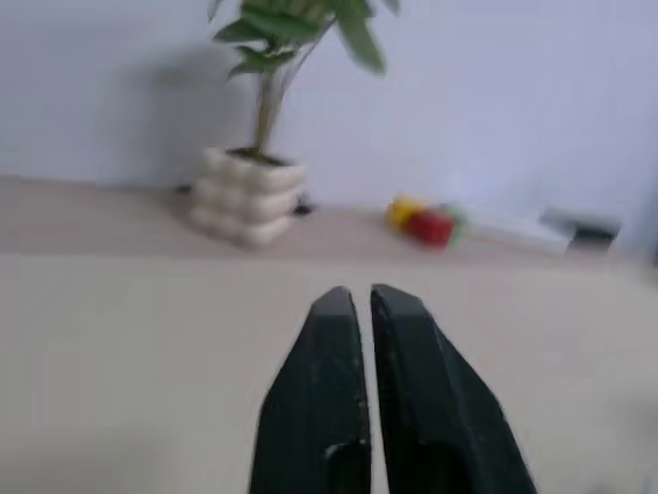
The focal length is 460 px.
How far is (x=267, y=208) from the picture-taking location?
0.444 metres

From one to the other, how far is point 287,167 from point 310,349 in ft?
1.315

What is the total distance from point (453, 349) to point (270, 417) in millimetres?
31

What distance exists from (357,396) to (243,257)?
0.357 meters

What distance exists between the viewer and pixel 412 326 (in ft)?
0.249

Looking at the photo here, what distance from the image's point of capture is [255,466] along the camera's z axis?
58 mm

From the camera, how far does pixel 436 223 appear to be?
588 millimetres

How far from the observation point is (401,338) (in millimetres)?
73

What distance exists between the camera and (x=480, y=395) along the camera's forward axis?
0.066 metres

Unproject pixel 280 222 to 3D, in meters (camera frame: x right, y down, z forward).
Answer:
(-0.051, -0.025, 0.482)

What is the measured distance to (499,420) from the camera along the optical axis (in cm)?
6.3

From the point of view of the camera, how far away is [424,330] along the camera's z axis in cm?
7.5

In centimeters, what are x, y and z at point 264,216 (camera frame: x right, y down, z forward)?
(-6.2, -2.9, 44.3)

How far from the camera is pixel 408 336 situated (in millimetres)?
73

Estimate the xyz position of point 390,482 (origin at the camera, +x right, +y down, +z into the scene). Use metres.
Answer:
(0.009, 0.036, 0.068)
